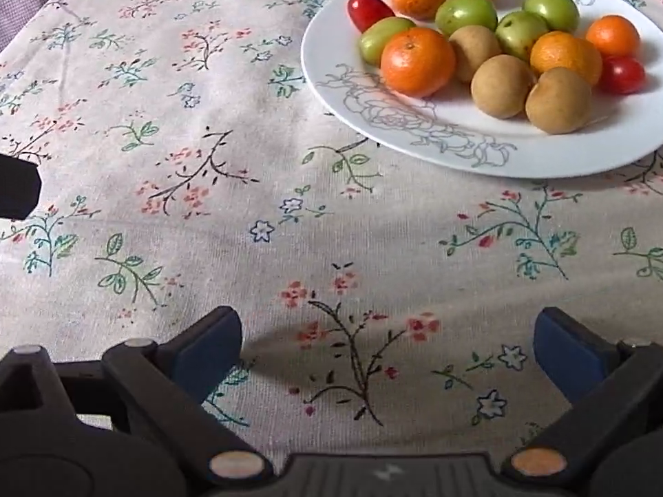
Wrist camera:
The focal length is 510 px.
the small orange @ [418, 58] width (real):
1.3 inches
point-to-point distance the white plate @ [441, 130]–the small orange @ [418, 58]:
1.3 inches
